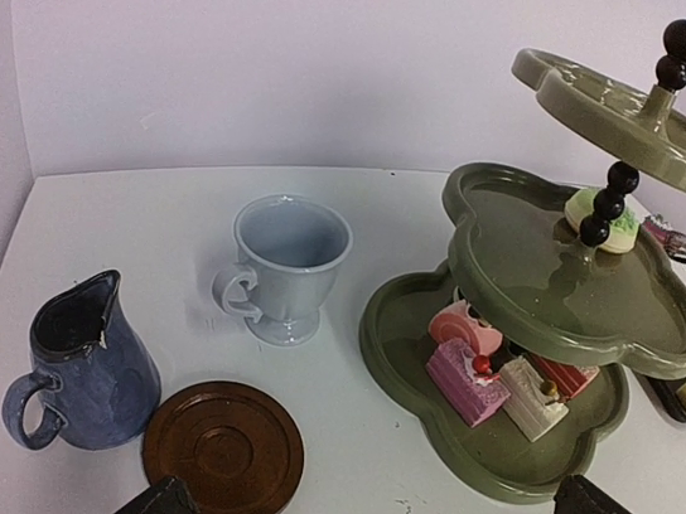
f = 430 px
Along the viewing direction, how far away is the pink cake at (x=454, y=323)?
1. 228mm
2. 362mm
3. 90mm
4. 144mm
2
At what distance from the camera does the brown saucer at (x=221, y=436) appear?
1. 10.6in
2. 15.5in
1
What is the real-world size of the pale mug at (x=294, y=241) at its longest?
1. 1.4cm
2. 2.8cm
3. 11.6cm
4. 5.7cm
3
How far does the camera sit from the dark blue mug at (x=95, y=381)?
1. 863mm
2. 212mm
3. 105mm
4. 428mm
2
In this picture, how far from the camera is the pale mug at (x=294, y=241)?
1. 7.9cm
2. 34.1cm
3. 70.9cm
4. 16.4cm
2
